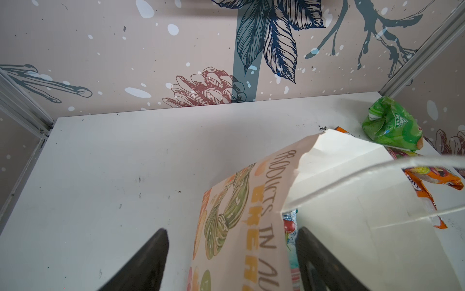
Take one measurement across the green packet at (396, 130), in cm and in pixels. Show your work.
Actual size ≈ 18.9 cm
Edges: (369, 107), (417, 149)
Size in pixels = √((417 - 369)² + (149 - 107)²) = 64 px
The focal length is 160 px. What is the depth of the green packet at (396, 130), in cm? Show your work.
Distance from the camera = focal length · actual size / size in pixels = 160 · 18.9 / 64 = 47.2 cm
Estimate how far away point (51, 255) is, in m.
0.294
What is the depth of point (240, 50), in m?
0.449
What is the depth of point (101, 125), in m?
0.458
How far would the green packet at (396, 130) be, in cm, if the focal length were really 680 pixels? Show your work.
Distance from the camera = focal length · actual size / size in pixels = 680 · 18.9 / 64 = 200.8 cm
